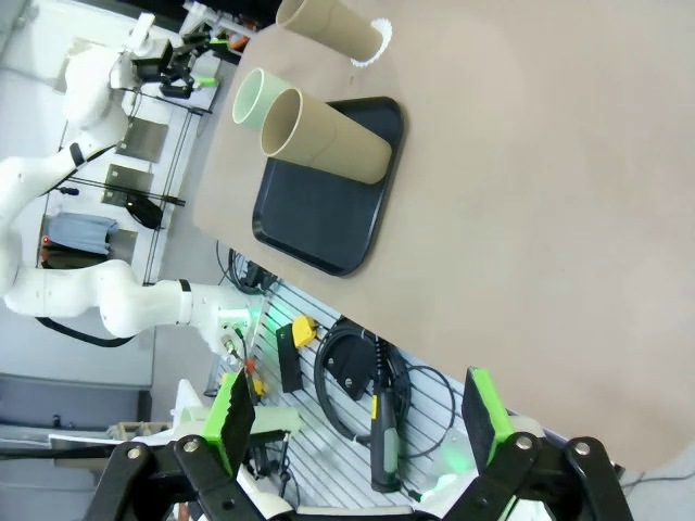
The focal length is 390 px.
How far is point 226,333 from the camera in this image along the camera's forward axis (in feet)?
3.153

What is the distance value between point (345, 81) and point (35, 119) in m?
3.982

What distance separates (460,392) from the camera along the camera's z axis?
1.792 feet

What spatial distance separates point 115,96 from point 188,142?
12.183 ft

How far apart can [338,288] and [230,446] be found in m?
0.445

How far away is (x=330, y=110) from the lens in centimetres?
43.1

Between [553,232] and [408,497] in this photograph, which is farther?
[408,497]

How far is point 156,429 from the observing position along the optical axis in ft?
10.122

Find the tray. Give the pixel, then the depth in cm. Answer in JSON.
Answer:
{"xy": [326, 205], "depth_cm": 59.8}

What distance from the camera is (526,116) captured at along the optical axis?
0.369 meters

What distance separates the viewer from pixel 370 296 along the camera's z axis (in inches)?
19.87

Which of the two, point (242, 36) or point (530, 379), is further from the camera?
point (242, 36)

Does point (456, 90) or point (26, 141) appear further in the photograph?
point (26, 141)

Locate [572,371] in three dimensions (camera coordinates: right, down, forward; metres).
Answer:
(0.202, 0.092, 0.306)

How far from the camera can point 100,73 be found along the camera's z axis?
52.5 cm

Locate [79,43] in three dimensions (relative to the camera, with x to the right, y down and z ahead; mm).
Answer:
(-2741, -2300, 2794)

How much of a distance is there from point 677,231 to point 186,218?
4.098 meters

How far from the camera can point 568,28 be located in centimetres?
32.8
